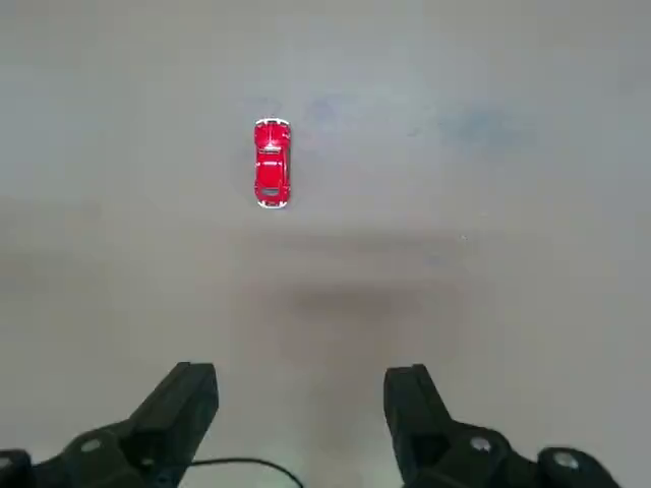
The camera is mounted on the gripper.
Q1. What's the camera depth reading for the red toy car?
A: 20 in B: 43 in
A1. A

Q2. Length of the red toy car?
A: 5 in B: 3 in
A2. A

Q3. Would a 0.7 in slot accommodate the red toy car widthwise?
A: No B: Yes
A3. A

